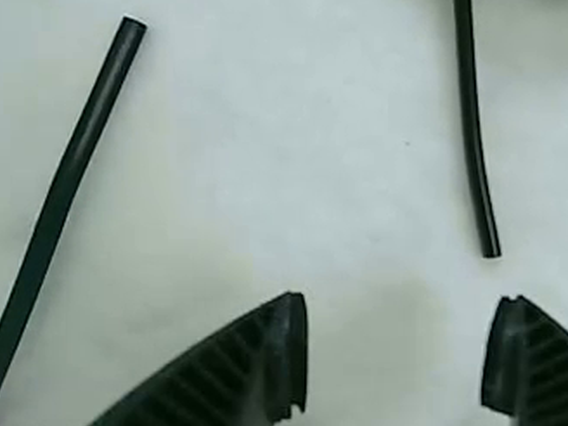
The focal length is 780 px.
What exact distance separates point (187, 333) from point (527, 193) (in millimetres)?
76

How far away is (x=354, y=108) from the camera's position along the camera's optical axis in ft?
0.521

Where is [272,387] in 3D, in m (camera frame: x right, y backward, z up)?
(-0.002, -0.121, -0.027)

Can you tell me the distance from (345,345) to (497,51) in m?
0.066

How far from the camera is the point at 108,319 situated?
0.173m

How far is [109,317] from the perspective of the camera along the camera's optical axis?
0.173 m

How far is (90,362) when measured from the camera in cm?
17.4

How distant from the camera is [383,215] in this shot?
156 mm

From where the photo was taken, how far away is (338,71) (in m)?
0.160

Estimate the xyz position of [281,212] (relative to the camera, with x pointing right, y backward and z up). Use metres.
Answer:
(-0.001, -0.163, 0.000)

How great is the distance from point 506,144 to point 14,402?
4.74 inches

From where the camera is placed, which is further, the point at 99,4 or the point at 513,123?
the point at 99,4

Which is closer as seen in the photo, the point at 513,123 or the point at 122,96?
the point at 513,123

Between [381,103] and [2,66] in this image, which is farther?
[2,66]

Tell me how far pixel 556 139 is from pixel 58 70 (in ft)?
0.356

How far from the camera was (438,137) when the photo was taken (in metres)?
0.153

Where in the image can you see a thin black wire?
(468, 71)

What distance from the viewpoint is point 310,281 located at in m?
0.160
